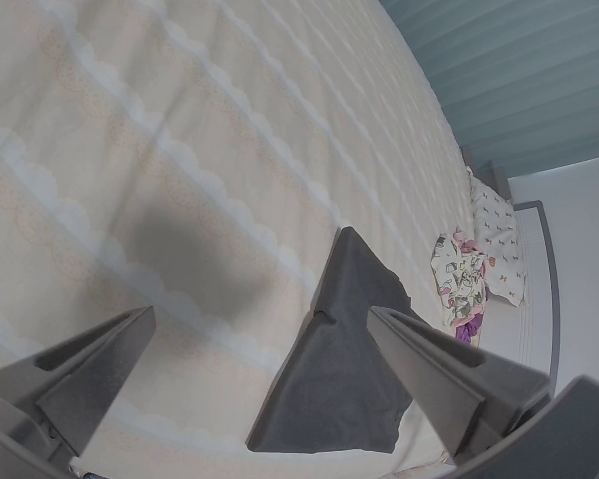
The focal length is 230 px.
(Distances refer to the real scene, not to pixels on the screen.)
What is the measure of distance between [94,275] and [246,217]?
10.8cm

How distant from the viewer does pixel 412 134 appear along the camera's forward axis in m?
0.50

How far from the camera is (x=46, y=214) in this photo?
77 mm

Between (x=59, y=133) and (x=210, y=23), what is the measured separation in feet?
0.54

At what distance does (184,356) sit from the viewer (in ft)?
0.43

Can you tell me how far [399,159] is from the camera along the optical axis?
1.315ft

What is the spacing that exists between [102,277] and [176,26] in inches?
7.79

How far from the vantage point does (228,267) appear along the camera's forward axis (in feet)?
0.52

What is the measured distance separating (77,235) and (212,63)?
0.16 m

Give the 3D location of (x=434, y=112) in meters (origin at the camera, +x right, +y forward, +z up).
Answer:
(0.573, 0.809, 0.488)

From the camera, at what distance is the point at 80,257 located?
0.09 metres

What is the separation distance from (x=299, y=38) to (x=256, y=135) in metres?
0.18

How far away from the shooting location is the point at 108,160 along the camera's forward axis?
0.10 meters

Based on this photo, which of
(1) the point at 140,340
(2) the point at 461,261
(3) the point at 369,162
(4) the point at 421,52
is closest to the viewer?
(1) the point at 140,340

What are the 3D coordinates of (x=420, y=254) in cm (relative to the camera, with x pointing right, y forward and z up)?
(23.2, 43.4, -3.4)

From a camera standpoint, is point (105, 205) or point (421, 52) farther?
point (421, 52)

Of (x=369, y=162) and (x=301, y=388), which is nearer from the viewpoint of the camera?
(x=301, y=388)

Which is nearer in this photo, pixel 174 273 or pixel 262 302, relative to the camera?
pixel 174 273

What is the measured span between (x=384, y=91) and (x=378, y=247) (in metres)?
0.33

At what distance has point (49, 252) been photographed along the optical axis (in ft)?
0.26

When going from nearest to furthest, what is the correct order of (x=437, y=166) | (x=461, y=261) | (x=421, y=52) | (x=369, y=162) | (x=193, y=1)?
(x=193, y=1) → (x=369, y=162) → (x=461, y=261) → (x=437, y=166) → (x=421, y=52)

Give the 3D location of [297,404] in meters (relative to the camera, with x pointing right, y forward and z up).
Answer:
(0.003, 0.185, -0.144)

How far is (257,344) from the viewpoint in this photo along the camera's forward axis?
172mm
